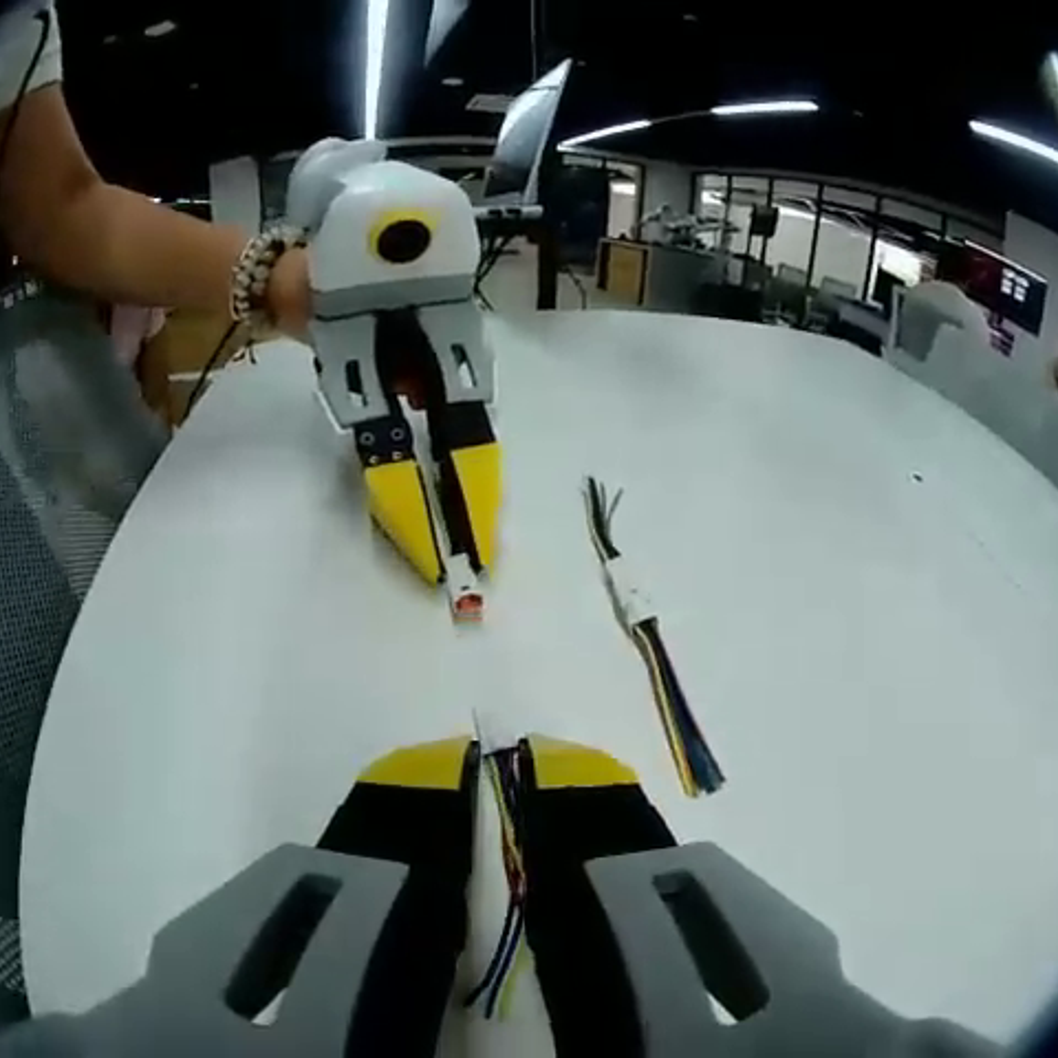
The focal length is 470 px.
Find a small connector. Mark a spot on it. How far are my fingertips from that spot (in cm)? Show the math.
Where the fingertips would meet: pixel (528, 729), depth ~ 12.8 cm
Small connector: pixel (463, 594), depth ~ 17.1 cm
Forward = object depth - fingertip depth = 17.1 - 12.8 = 4.3 cm
Right of the fingertips ~ -2.1 cm
Down from the fingertips ~ -3.5 cm
Straight-line distance = sqrt(forward**2 + right**2 + down**2) = sqrt(4.3**2 + (-2.1)**2 + (-3.5)**2) = 5.9 cm
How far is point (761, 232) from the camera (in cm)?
317.2
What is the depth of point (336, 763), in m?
0.126
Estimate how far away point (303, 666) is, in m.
0.154
